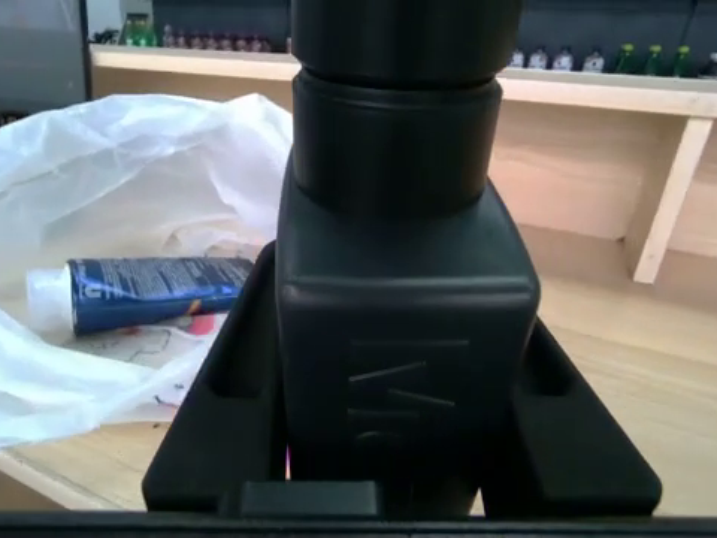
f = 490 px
At what distance from the camera does pixel 320,287 appear? No need to be exact.
=> roughly 0.06 m
distance camera pixel 336,299
No need to be exact.
=> roughly 0.06 m
Please compute the straight-line distance between pixel 401,413 and pixel 336,299. No need to be exact.
=> roughly 0.02 m
the depth at pixel 410,289? No need to be exact.
=> roughly 0.06 m
Which one is farther, camera-wise: pixel 257,190 or pixel 526,408?
=> pixel 257,190
How far does pixel 320,287 sit from pixel 410,289? No need to be exact.
=> roughly 0.01 m
Depth estimate for pixel 401,413, please. No need to be exact.
=> roughly 0.07 m
How far away does pixel 317,293 sit from the point where this was shot? No need to be exact.
=> roughly 0.06 m
